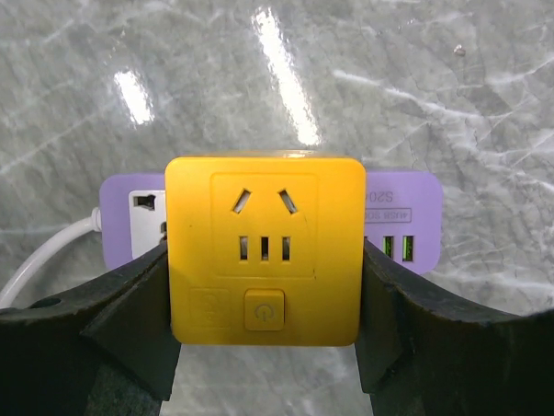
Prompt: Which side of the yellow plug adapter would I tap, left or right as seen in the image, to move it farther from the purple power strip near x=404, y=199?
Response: Right

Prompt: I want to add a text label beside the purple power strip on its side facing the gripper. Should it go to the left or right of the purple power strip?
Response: Left

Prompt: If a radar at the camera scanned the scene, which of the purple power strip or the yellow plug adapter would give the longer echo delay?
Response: The purple power strip

